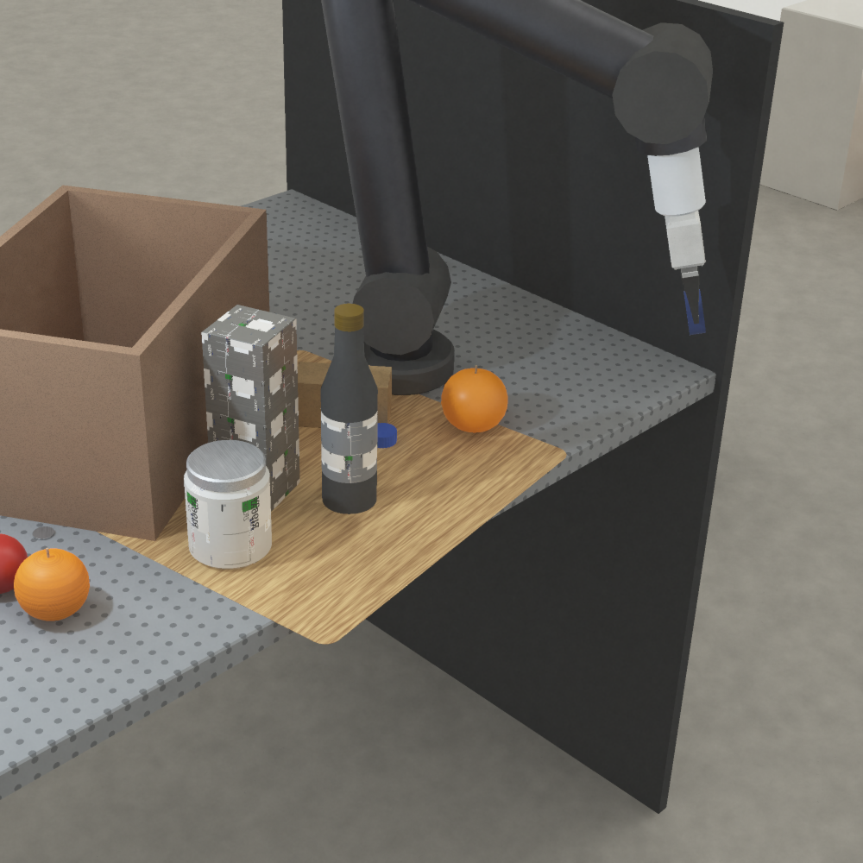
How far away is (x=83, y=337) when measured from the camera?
1.90 meters

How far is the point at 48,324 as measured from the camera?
1793mm

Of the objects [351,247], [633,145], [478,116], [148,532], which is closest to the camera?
[148,532]

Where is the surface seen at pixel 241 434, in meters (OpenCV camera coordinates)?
(-0.200, 0.003, 1.563)

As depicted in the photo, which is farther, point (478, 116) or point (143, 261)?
point (478, 116)

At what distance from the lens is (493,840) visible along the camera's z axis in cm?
224.3

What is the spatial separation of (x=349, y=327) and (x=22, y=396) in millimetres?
337

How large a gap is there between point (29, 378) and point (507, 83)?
81.7 cm

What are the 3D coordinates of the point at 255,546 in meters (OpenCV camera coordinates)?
(-0.178, 0.117, 1.509)

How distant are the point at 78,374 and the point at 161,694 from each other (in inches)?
13.01

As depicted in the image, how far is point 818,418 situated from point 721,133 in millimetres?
1704

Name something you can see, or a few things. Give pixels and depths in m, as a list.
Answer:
- jar (228, 504): 1.468 m
- box (255, 389): 1.526 m

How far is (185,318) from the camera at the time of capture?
1.55 m

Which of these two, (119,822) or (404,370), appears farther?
(119,822)

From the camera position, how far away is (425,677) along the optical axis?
255.7cm

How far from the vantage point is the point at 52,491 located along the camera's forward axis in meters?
1.55

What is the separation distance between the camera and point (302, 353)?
1.92 m

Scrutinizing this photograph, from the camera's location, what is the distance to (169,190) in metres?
4.40
